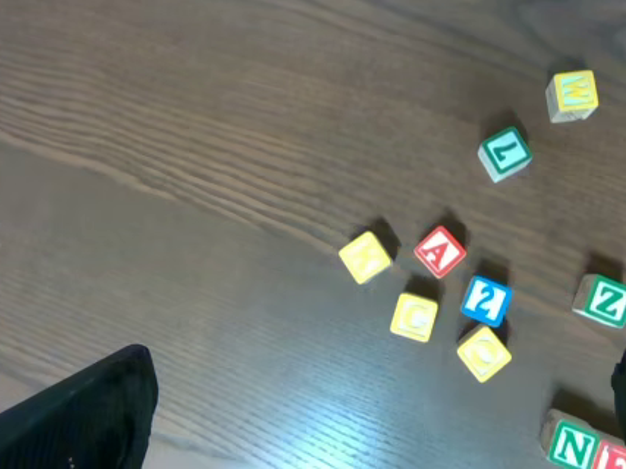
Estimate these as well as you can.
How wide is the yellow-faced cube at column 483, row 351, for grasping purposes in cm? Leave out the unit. 3
